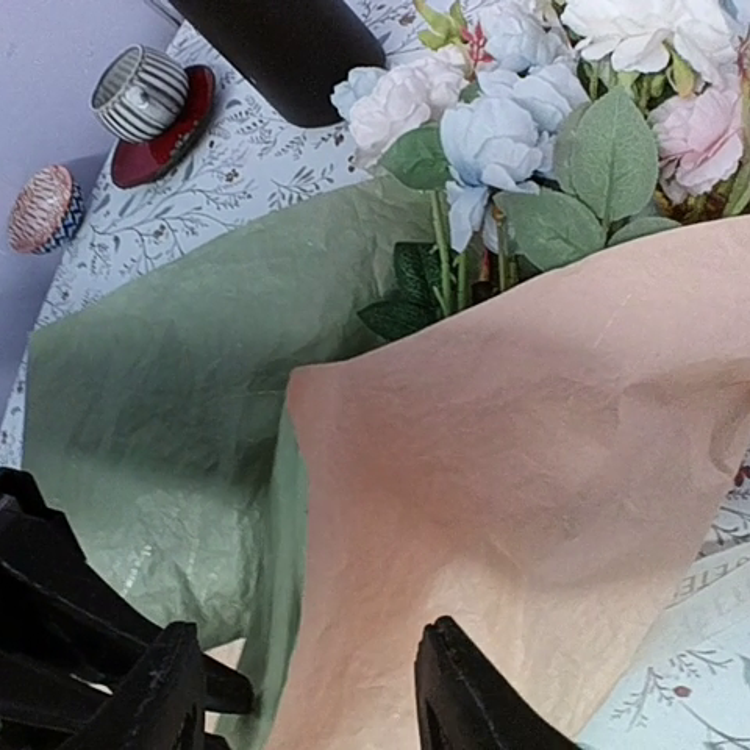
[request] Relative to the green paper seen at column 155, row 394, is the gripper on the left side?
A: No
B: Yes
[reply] A
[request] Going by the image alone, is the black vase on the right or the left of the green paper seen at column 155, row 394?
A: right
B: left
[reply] A
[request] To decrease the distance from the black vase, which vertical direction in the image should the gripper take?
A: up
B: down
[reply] A
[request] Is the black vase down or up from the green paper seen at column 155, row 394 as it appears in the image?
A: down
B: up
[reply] B
